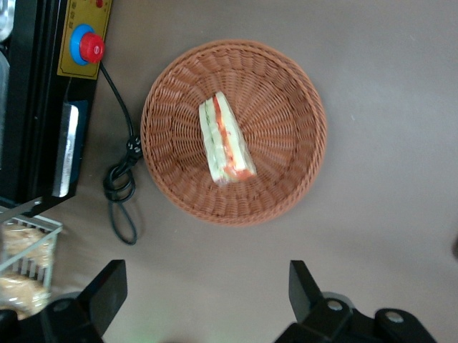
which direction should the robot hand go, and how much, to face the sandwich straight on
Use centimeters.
0.5 centimetres to the right and 6.3 centimetres up should do it.
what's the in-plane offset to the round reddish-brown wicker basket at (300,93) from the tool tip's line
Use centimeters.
It needs 11.7 centimetres to the right and 13.1 centimetres up.
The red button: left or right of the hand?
Looks like left.
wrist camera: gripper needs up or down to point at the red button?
Up, in the image.
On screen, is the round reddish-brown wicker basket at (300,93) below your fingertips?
No.
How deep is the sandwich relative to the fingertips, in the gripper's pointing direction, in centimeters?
I'd say 24.2 centimetres.
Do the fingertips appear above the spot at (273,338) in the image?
Yes.
